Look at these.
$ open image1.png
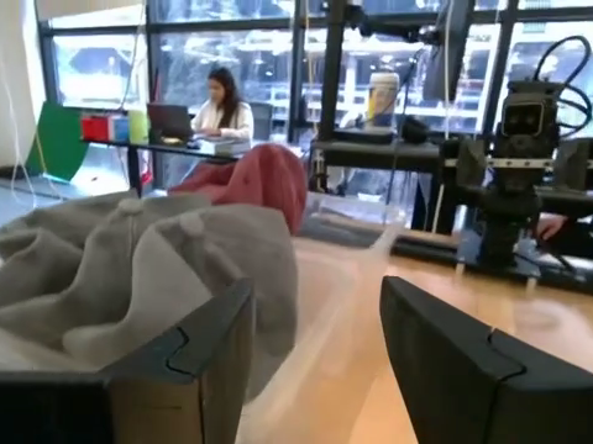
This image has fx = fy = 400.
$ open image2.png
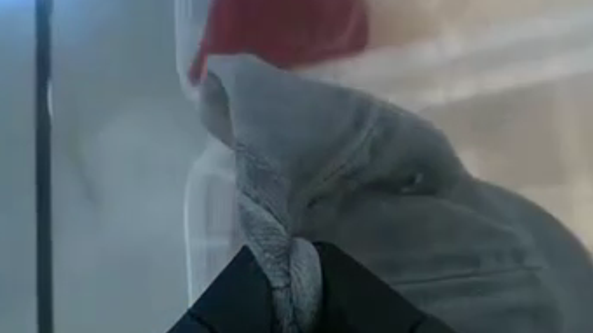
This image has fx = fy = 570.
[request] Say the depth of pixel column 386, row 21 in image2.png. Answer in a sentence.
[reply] That's 0.408 meters.
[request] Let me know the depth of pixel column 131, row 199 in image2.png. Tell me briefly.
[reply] Estimated at 1.499 meters.
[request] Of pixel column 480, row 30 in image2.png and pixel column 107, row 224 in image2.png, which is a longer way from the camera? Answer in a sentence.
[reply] Pixel column 107, row 224 in image2.png is the more distant one.
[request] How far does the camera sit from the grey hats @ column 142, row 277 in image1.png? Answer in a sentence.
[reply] The depth is 0.187 meters.
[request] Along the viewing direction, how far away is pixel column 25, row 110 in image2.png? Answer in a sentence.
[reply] That's 1.764 meters.
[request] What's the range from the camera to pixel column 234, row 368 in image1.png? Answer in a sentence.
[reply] The depth is 0.083 meters.
